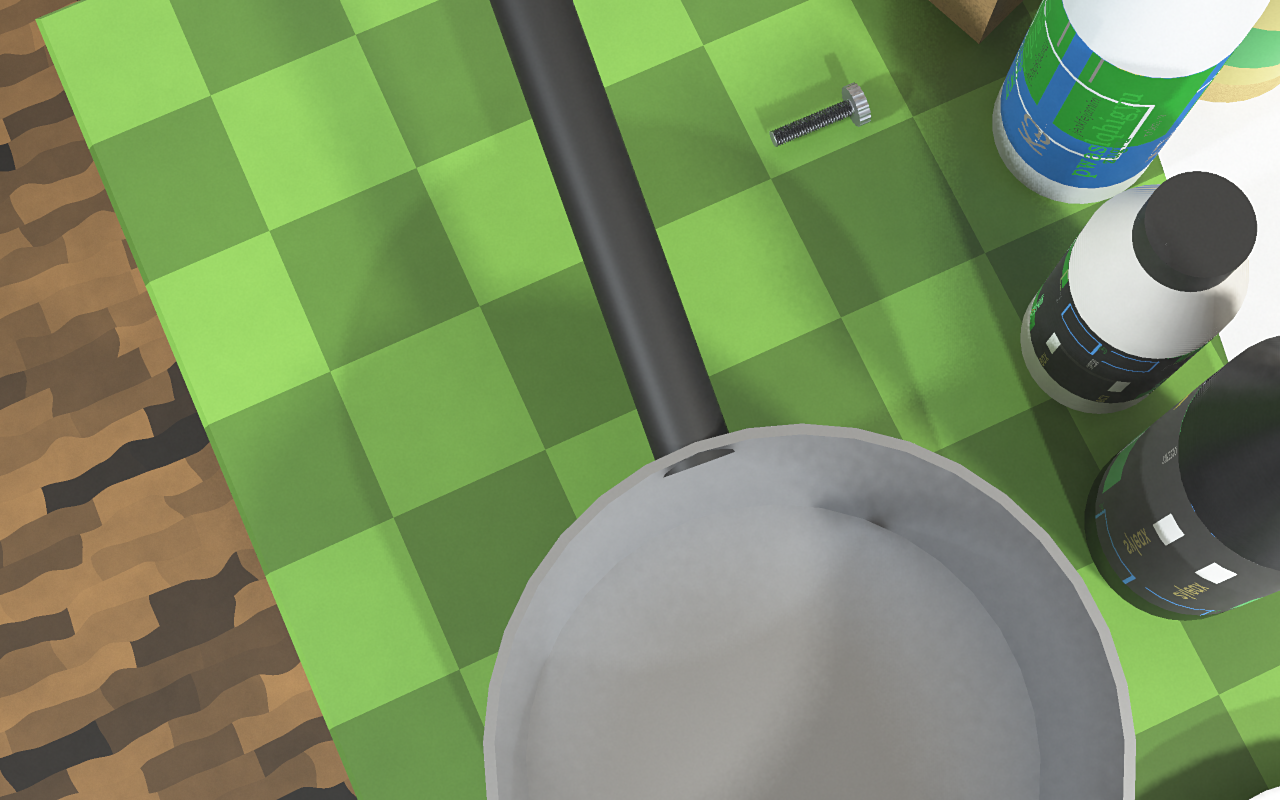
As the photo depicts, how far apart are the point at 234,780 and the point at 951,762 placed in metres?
0.935

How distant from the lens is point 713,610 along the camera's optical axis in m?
0.574

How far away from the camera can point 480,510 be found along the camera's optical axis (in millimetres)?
586

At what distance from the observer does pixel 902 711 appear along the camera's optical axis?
1.859 ft

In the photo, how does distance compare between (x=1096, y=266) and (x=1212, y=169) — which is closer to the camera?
(x=1096, y=266)

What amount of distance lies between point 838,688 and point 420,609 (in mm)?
134

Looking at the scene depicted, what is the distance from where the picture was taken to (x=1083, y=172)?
58.3 cm

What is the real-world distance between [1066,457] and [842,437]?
12.7cm

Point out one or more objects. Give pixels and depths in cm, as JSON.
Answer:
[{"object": "bolt", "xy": [827, 116], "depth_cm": 60.7}]

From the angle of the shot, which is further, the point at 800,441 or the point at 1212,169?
the point at 1212,169

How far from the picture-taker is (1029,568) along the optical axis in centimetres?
51.0

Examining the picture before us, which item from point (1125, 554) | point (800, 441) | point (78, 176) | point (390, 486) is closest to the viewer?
point (800, 441)

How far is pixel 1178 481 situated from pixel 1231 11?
126 mm

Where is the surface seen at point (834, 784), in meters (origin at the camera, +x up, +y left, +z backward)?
(-0.118, -0.060, -0.561)

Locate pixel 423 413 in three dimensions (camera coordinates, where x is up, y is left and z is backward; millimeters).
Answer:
(-4, 70, -593)

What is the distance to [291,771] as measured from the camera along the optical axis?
1.389 m

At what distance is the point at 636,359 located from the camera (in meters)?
0.497

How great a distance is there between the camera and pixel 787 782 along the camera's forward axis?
56.2 centimetres
